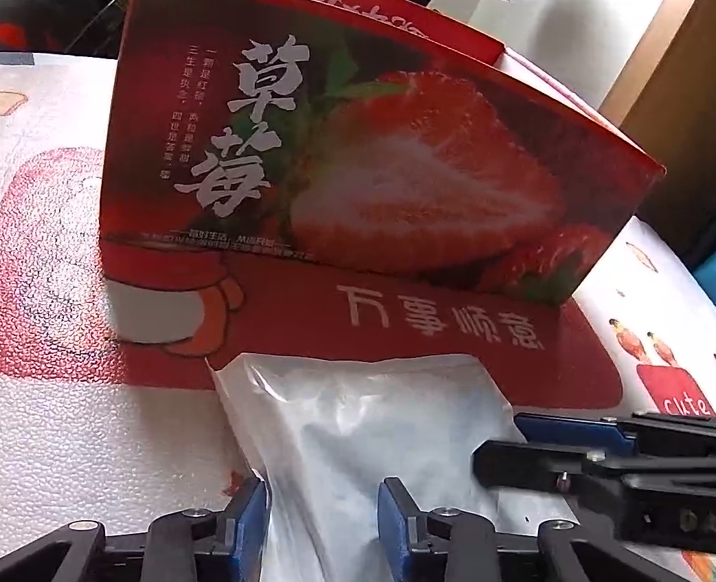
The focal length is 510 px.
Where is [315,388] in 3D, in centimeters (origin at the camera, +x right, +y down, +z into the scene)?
(-1.5, 3.4, 17.5)

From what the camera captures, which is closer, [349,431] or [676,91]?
[349,431]

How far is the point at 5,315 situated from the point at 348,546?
0.527 feet

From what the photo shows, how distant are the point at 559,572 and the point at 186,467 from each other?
12.9 cm

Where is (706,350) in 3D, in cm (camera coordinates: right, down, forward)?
(36.5, 4.6, 44.5)

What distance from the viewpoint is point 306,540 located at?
142mm

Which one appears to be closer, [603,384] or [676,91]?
[603,384]

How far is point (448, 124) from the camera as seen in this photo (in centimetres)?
23.2

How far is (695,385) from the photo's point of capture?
0.372 metres

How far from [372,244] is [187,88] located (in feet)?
0.417

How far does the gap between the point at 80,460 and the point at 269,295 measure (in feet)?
0.399

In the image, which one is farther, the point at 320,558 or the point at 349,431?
the point at 349,431

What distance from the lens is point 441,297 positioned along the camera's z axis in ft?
0.984

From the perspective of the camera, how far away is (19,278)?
0.190 m

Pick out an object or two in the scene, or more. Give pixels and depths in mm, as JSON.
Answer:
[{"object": "white pouch", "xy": [363, 429], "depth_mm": 168}, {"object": "strawberry box", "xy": [363, 154], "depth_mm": 234}]

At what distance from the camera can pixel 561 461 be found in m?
0.164

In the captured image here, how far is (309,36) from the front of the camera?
18.9cm

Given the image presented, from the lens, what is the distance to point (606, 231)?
0.309m
